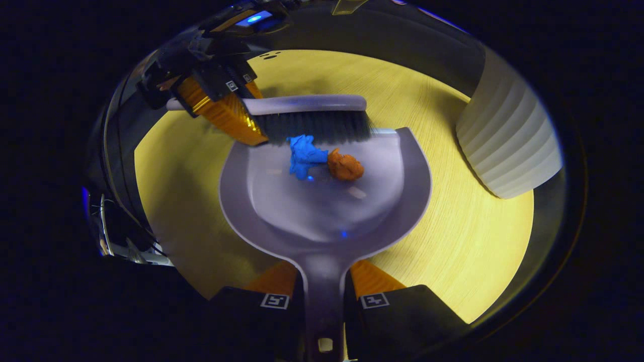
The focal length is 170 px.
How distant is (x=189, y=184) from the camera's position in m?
0.177

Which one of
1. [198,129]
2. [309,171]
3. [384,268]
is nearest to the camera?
[384,268]

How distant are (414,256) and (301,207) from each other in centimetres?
12.5

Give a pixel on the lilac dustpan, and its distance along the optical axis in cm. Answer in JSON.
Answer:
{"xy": [322, 221], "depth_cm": 14.6}

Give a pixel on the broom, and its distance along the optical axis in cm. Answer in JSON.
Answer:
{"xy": [306, 105], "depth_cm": 12.8}

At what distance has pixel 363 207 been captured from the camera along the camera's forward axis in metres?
0.146

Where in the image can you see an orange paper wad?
(344, 167)

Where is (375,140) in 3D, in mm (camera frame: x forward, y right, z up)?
(167, 59, 57)

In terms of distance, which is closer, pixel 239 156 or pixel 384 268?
pixel 384 268

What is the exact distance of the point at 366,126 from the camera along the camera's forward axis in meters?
0.157

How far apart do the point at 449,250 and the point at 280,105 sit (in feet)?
0.780

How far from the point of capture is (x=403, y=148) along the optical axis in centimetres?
15.3

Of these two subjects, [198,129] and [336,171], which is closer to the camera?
[336,171]

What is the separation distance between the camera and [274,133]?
0.160 m

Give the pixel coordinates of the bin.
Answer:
(507, 140)

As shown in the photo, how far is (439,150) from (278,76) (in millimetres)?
366

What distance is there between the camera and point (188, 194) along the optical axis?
0.171 m

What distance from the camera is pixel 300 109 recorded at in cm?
13.1

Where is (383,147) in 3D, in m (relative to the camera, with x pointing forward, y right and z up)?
(0.164, 0.066, 0.047)

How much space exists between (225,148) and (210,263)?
0.580 ft

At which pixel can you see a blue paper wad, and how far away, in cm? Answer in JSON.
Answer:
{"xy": [303, 155], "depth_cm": 15.4}

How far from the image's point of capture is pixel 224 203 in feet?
0.417
